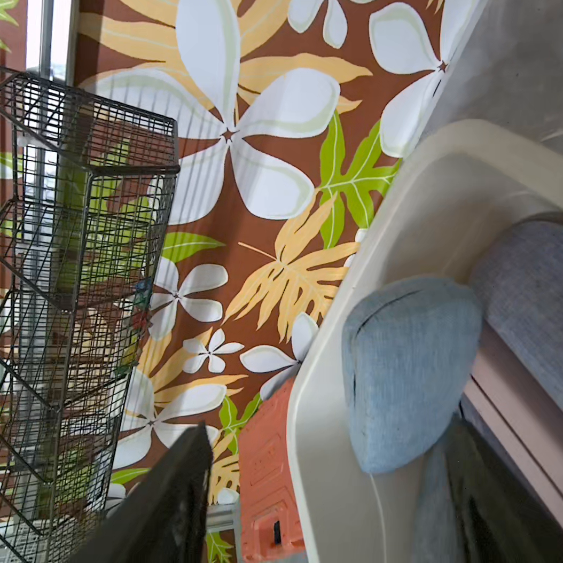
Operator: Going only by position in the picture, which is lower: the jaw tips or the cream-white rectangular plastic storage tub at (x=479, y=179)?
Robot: The jaw tips.
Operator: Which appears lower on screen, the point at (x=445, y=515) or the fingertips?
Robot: The point at (x=445, y=515).
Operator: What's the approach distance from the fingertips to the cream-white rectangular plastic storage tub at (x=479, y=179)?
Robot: 0.107 m.
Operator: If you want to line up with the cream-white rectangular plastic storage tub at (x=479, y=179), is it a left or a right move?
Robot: Right.
